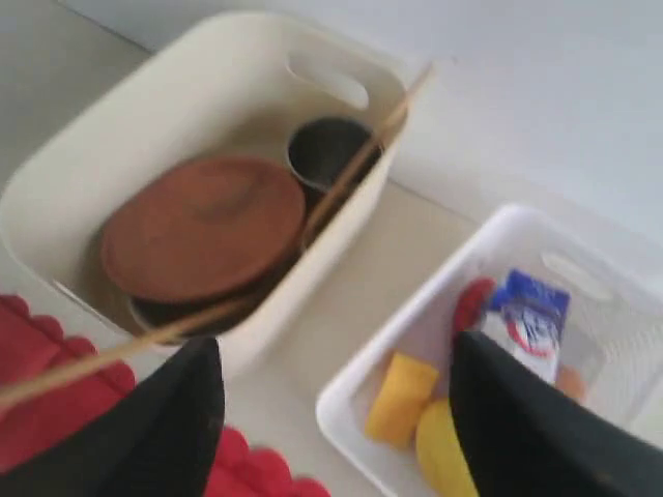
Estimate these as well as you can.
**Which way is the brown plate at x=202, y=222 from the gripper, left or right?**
Left.

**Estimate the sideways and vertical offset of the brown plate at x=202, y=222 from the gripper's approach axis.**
Move the gripper 93 millimetres left and 55 millimetres down.

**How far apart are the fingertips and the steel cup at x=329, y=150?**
Estimated at 297 millimetres.

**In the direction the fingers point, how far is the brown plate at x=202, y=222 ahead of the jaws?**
257 millimetres more.

